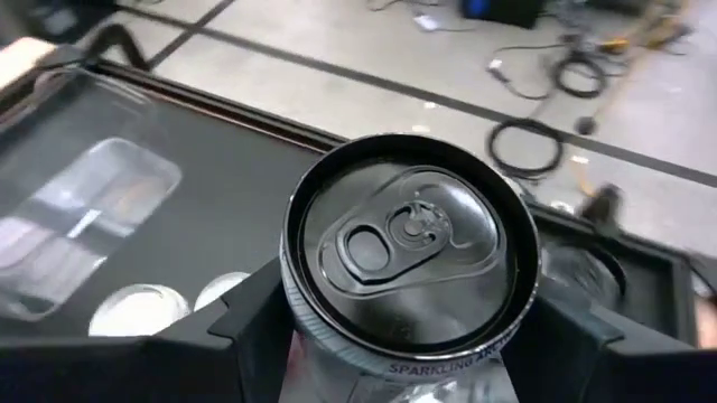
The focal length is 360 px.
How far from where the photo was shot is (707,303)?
380 mm

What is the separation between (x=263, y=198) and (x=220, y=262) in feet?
0.319

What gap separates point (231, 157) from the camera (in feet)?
1.660

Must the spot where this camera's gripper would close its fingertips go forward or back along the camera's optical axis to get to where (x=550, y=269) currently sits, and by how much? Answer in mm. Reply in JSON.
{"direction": "forward", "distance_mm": 301}

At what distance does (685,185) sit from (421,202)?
1955 millimetres

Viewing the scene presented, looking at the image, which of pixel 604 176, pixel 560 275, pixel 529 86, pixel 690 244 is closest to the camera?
pixel 560 275

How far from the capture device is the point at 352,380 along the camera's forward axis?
0.079m

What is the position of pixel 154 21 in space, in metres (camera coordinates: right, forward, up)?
(-1.189, 2.098, 1.063)

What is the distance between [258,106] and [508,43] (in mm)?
1460

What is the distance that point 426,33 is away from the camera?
2.070 m

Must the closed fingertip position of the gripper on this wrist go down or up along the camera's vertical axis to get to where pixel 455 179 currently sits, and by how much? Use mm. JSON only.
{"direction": "up", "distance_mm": 24}

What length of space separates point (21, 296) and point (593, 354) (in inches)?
20.89

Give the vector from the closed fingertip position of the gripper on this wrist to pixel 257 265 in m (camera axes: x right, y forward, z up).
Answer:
(-0.126, 0.309, -0.053)

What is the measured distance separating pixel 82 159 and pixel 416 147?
22.57 inches

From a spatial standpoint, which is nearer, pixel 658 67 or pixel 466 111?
pixel 466 111

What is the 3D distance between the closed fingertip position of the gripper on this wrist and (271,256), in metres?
0.337

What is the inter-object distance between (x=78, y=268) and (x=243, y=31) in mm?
1988

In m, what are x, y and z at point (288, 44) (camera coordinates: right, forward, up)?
(-0.383, 2.000, 0.883)

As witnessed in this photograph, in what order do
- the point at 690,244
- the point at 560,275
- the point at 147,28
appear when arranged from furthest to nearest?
1. the point at 147,28
2. the point at 690,244
3. the point at 560,275

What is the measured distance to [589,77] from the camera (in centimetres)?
190.1

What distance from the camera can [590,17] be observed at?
2.232 m

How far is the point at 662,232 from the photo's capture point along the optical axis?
1.368 meters

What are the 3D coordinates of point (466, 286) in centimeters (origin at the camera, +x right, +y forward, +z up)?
(2.3, 7.7, -1.8)

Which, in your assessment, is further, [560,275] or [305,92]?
[305,92]

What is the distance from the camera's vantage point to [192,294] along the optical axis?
39.8 cm

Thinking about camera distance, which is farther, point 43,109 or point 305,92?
point 305,92

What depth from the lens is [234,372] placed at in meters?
0.060
